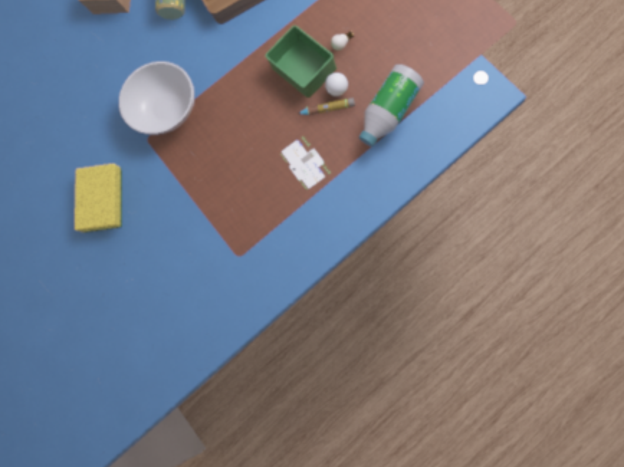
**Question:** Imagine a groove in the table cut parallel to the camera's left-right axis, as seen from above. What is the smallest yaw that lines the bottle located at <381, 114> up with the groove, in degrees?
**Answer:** 57°.

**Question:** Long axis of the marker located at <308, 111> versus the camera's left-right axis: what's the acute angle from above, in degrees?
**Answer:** 9°.

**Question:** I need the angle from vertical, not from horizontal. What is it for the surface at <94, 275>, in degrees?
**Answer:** 90°.

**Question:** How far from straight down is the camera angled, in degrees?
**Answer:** 14°.

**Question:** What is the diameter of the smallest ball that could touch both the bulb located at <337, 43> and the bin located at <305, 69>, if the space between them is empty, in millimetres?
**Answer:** 21 mm.

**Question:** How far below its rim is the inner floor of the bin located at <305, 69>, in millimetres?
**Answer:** 48 mm.

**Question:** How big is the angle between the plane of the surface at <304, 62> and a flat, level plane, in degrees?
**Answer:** 0°.

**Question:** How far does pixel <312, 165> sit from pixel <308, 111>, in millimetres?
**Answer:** 99 mm.

